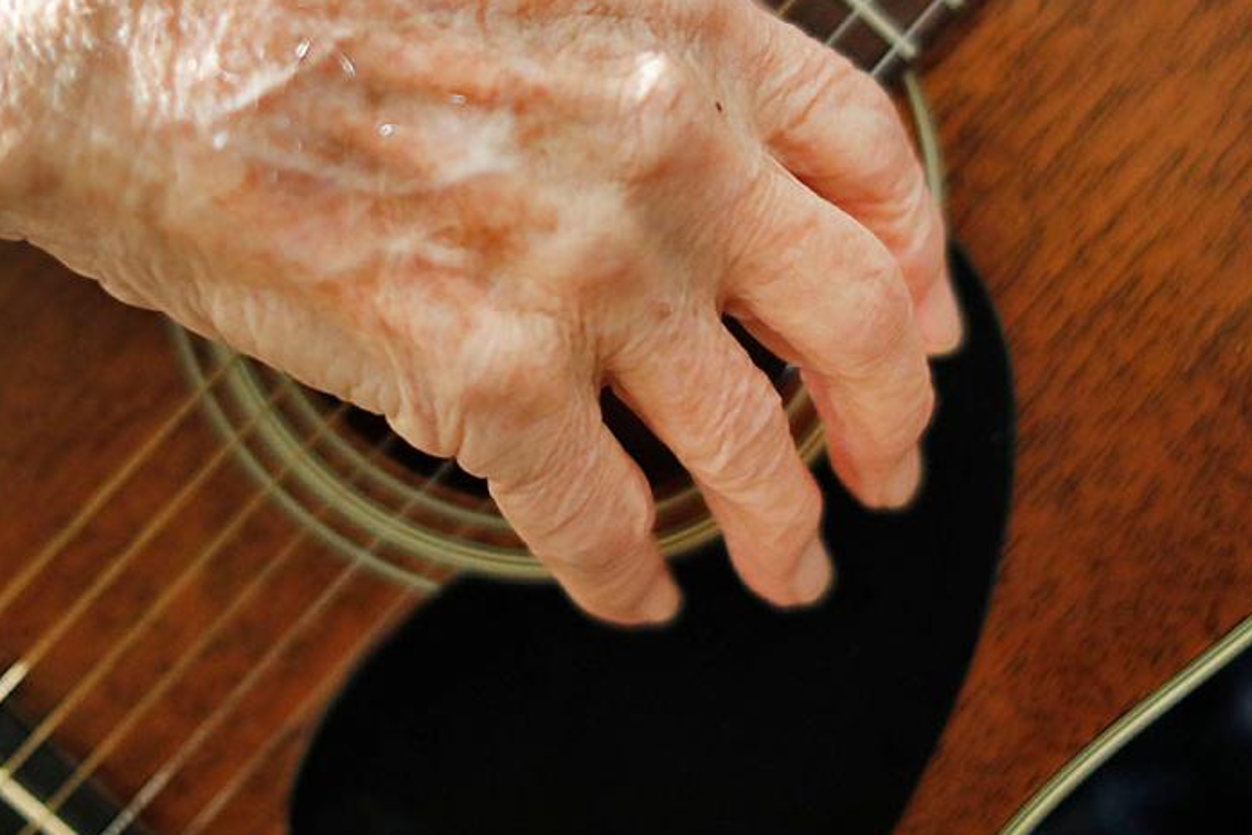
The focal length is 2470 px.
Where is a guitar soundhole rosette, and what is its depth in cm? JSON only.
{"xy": [429, 492], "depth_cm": 50.9}
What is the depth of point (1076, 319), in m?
0.52
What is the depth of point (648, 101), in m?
0.46
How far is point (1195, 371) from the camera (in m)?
0.52
